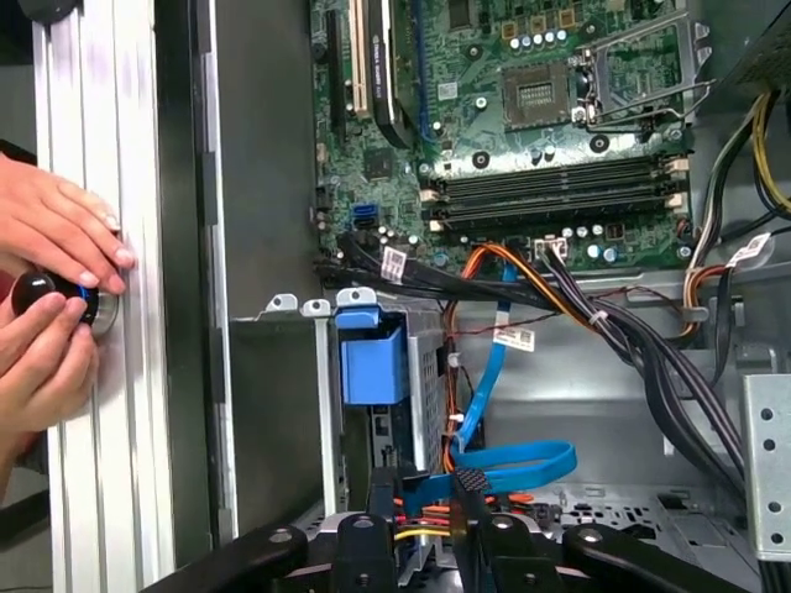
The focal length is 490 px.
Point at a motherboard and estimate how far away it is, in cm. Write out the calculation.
Pixel: (517, 124)
Opposite edges: (317, 136), (690, 136)
Span in the image = 690 - 317 = 373 px
Actual span ≈ 24.9 cm
Distance from the camera = focal length × actual span / span in the image = 490 × 24.9 / 373 = 32.7 cm
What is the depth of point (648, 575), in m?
0.094
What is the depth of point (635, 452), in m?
0.318
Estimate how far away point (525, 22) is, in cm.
32.5
